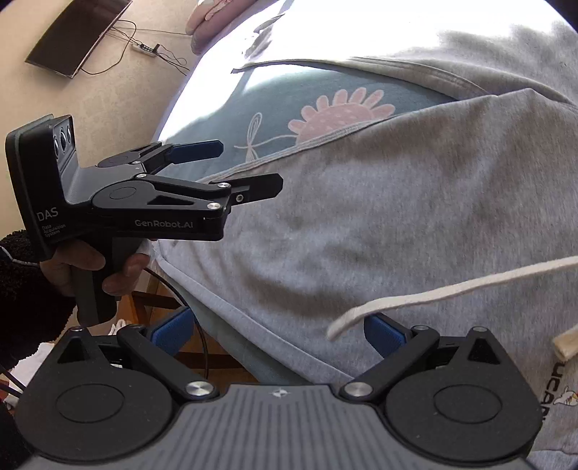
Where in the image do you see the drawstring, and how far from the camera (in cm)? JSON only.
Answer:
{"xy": [436, 294], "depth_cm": 14.7}

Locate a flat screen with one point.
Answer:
(77, 36)

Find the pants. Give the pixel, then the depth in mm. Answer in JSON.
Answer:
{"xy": [397, 199], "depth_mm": 184}

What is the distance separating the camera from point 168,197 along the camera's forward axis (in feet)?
0.461

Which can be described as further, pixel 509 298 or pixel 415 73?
pixel 415 73

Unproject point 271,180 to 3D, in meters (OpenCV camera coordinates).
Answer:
(-0.007, -0.047, 0.181)

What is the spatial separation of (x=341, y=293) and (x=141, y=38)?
6.837 feet

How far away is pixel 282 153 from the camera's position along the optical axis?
0.991 ft

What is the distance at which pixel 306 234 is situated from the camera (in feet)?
0.825

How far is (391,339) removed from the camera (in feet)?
0.330

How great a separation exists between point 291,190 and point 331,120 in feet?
0.297

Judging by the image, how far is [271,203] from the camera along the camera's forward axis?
11.72 inches

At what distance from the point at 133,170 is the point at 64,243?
7.4 cm

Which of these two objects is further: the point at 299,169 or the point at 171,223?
the point at 299,169

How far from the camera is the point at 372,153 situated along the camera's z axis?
211 mm

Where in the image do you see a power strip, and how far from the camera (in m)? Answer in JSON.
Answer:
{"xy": [144, 48], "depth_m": 1.278}

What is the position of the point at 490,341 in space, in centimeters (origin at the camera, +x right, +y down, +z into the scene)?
(7.1, 3.1, 6.7)

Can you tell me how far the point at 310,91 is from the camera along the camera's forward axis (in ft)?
0.997

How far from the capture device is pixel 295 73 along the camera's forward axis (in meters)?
0.338

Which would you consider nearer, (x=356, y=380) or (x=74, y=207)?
(x=356, y=380)

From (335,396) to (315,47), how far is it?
0.427 meters
